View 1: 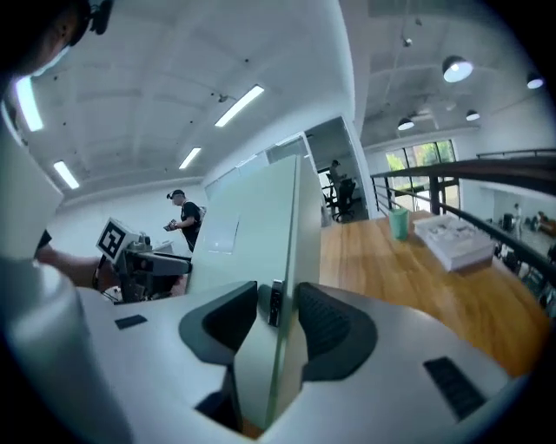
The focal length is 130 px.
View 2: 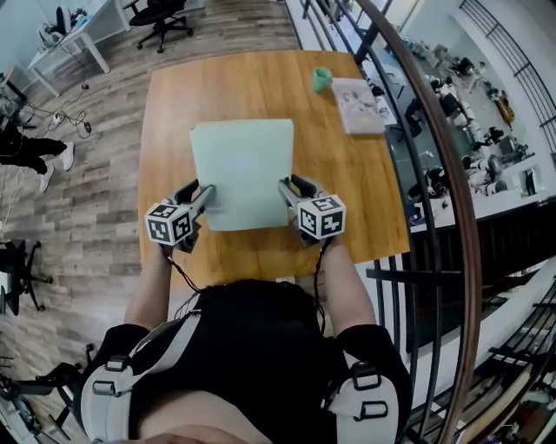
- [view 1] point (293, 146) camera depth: 9 ft
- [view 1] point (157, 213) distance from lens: 11 ft
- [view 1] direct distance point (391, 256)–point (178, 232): 17 ft
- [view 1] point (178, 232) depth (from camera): 12 ft
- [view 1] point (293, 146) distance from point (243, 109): 5 ft
